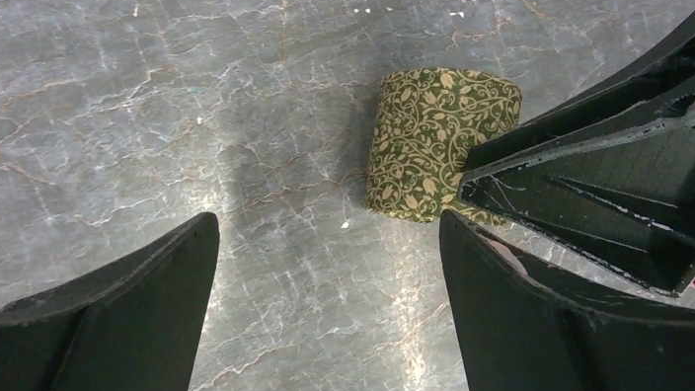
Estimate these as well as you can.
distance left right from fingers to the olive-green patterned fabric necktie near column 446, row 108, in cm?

5.6 centimetres to the right

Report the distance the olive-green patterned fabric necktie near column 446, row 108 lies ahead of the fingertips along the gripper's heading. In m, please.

roughly 0.067 metres

